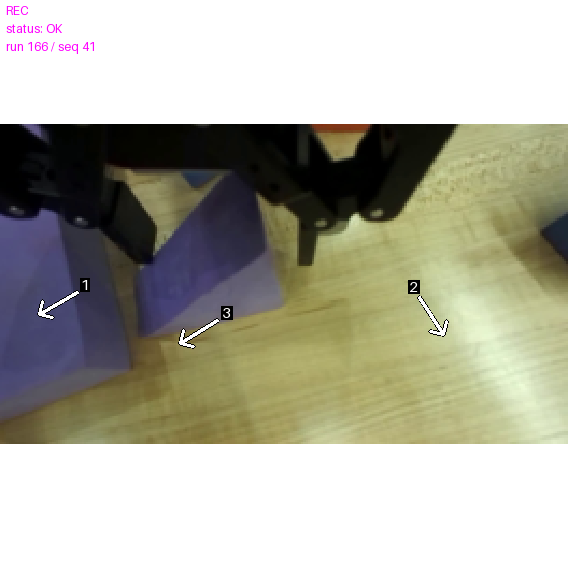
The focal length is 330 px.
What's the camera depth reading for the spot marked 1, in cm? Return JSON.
{"estimate_cm": 13.6}

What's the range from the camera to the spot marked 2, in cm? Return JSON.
{"estimate_cm": 16.2}

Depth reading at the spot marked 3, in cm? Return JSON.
{"estimate_cm": 16.8}

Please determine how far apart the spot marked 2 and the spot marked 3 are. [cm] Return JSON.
{"estimate_cm": 13.3}

